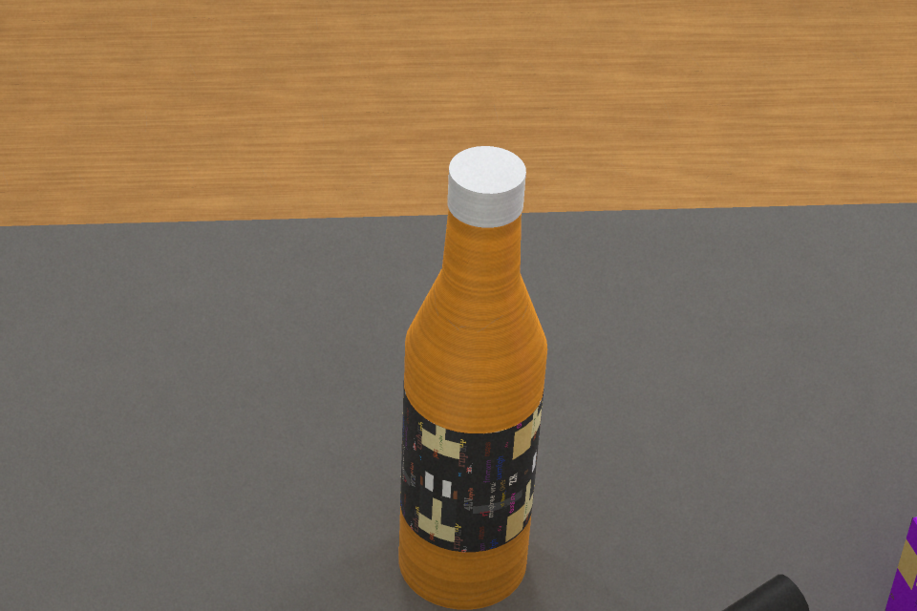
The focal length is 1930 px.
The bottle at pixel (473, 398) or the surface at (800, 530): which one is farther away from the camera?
surface at (800, 530)
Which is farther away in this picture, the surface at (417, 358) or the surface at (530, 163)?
surface at (530, 163)
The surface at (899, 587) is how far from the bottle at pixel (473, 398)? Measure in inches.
8.9
